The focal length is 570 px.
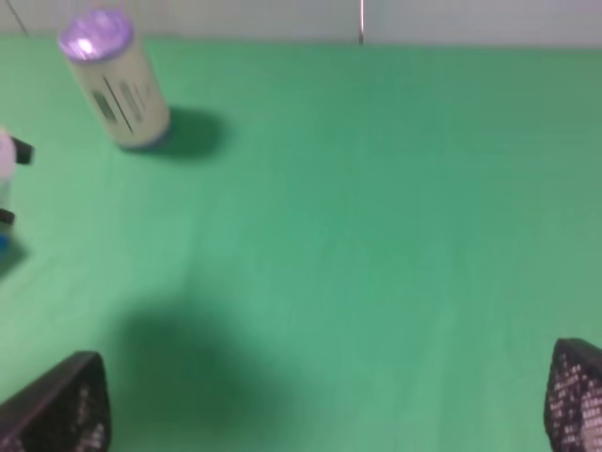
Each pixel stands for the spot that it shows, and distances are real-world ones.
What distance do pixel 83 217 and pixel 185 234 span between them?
0.100 metres

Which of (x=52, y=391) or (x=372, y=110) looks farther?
(x=372, y=110)

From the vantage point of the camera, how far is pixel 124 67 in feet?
1.646

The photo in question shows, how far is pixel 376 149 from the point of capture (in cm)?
55.3

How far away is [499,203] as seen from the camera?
1.657 feet

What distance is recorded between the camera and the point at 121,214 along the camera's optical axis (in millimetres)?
533

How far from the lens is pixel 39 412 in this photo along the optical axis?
8.6 cm

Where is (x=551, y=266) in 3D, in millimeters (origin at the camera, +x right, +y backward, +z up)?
(201, -467, -32)

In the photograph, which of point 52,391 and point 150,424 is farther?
point 150,424

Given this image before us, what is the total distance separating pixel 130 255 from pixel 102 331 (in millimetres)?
73

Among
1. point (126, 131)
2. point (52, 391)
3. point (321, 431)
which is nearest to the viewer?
point (52, 391)

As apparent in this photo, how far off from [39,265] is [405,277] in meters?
0.317

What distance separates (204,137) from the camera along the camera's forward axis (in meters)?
0.581

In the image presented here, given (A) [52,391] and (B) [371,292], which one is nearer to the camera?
(A) [52,391]

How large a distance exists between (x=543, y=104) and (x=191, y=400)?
0.422 meters

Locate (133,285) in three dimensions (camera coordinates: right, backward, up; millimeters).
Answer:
(-145, -489, -50)

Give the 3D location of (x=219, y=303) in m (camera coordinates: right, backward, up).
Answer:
(-0.069, -0.474, -0.064)

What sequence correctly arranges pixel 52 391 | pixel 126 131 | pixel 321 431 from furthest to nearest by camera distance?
pixel 126 131 → pixel 321 431 → pixel 52 391

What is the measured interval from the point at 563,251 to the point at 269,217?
9.86 inches

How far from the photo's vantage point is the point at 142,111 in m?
0.543

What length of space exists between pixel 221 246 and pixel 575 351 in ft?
1.382

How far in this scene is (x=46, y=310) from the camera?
0.479 m

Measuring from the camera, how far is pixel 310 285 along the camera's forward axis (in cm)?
47.8
